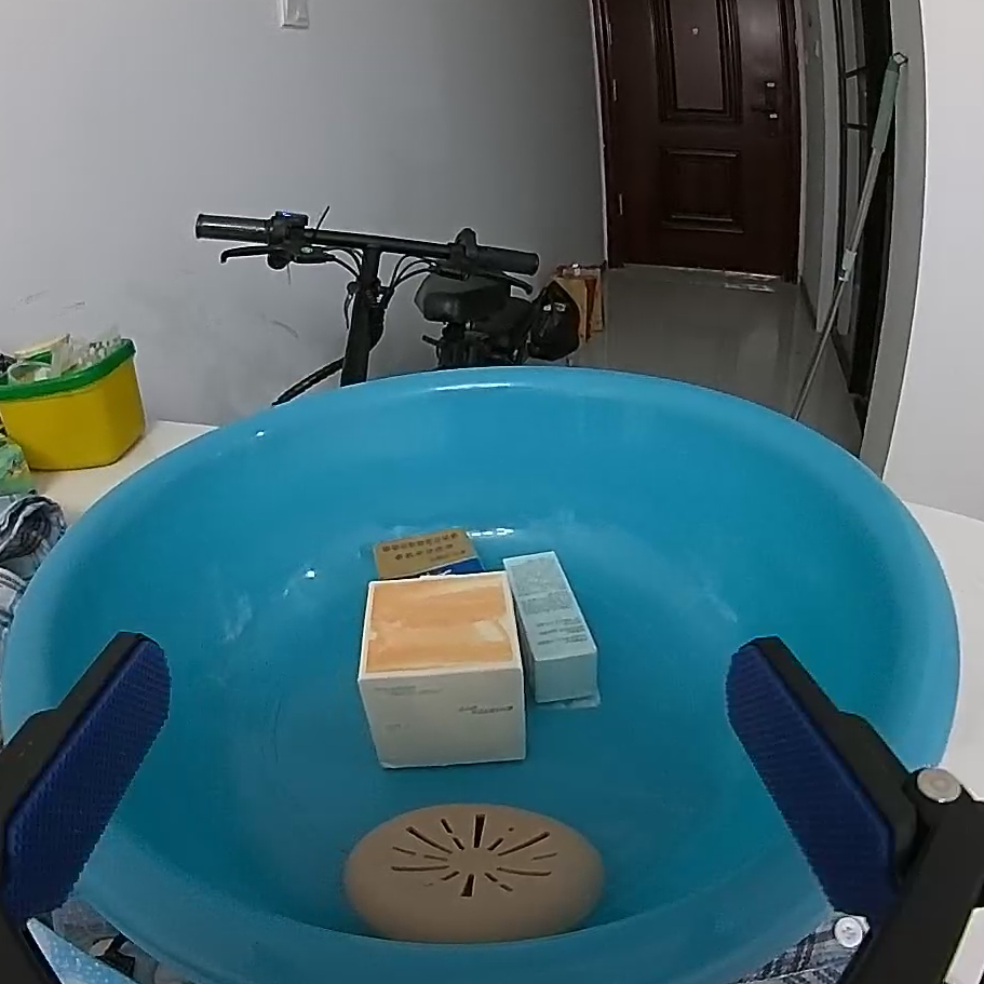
Q1. how far is it the tan vented disc near (474, 872) to the bicycle near (372, 267)
A1. 833 mm.

Q2. Of the two, the dark door and the yellow tub, which is closest to the camera?
A2. The yellow tub.

Q3. I'd like to know the distance between the yellow tub near (75, 413) and the dark door near (696, 94).
A3. 3837 mm.

Q4. how far the gold flat pack near (426, 555) from the pale green carton near (561, 629)
A4. 99 mm.

Q5. When you look at this photo, can you tell me which of the two, the orange-topped white box or the tan vented disc, is positioned farther away from the camera that took it?
A5. The orange-topped white box.

